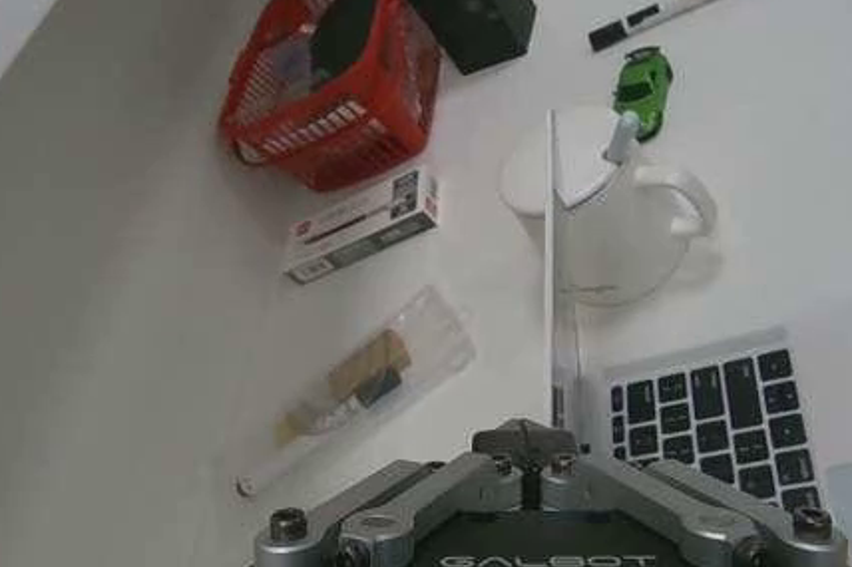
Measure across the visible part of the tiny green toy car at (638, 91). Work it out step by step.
Real span ~ 3.9 cm
Opposite edges: (616, 87), (667, 98)
Span in pixels = sqrt((667 - 616)**2 + (98 - 87)**2) = 52 px
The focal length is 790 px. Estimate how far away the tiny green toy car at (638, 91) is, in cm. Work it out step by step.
Distance = focal length * real span / span in pixels = 790 * 3.9 / 52 = 59.2 cm
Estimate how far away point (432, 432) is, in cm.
52.3
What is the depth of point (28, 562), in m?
0.46
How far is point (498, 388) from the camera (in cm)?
51.3
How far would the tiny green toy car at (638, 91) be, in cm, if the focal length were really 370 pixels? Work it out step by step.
Distance = focal length * real span / span in pixels = 370 * 3.9 / 52 = 27.8 cm
